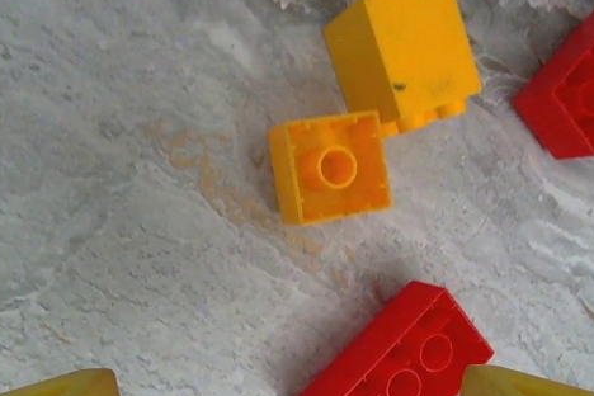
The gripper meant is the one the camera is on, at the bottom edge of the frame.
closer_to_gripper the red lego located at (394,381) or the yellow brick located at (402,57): the red lego
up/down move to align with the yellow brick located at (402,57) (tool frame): 5 centimeters up
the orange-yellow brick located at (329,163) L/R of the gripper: right
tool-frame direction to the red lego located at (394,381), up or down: down
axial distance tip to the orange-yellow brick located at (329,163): 8 centimeters
